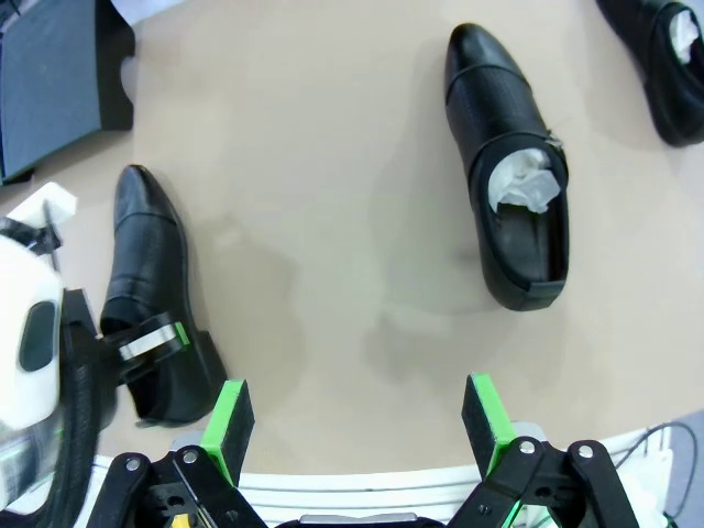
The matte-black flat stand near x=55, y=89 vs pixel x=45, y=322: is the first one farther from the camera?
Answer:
Yep.
